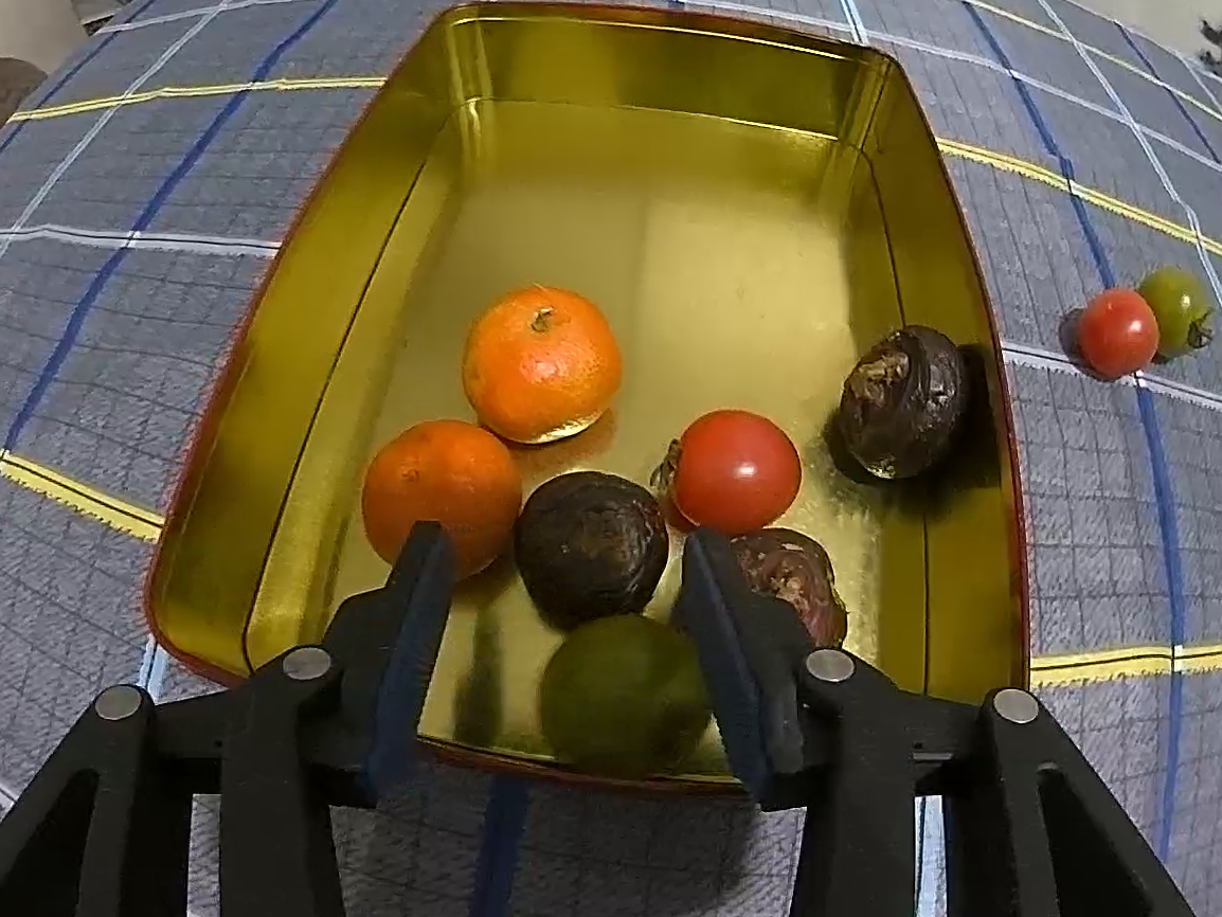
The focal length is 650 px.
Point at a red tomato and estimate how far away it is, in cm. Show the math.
Position in the image: (737, 471)
Opposite edges: (662, 462), (800, 483)
Size in the image = sqrt((800 - 662)**2 + (483 - 462)**2) = 140 px
Real size ~ 3.3 cm
Depth = focal length * real size / size in the image = 650 * 3.3 / 140 = 15.3 cm
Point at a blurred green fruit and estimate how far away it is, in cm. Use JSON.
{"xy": [626, 694], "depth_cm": 10.9}
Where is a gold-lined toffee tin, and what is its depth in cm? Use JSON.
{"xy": [668, 67], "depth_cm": 23.0}
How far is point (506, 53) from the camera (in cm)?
23.4
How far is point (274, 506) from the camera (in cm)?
15.8
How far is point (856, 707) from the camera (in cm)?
6.6
